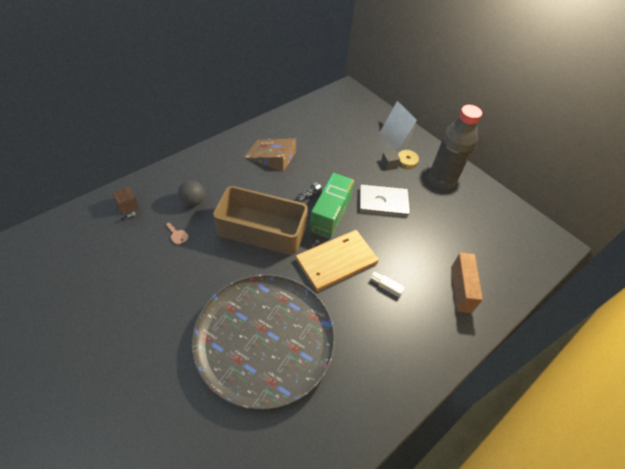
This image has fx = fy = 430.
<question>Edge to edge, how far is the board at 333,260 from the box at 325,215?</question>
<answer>8 mm</answer>
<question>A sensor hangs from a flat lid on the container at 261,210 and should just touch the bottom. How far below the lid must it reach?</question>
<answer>43 mm</answer>
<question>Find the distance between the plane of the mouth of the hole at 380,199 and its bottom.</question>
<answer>7 mm</answer>
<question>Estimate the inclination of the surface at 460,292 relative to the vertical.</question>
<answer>0°</answer>
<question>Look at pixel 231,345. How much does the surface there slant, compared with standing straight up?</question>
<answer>90°</answer>
